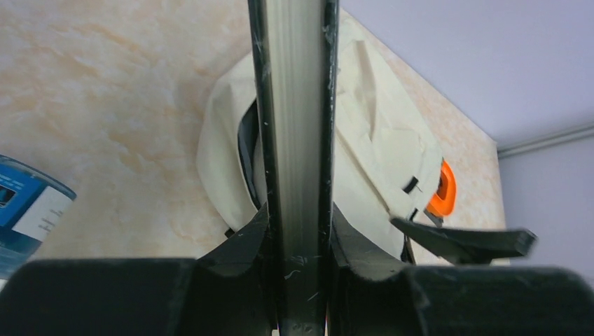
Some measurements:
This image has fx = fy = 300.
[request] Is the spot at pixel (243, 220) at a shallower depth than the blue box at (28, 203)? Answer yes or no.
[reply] No.
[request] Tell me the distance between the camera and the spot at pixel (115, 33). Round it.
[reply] Maybe 0.33m.
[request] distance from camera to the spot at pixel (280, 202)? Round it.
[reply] Close to 0.08m.
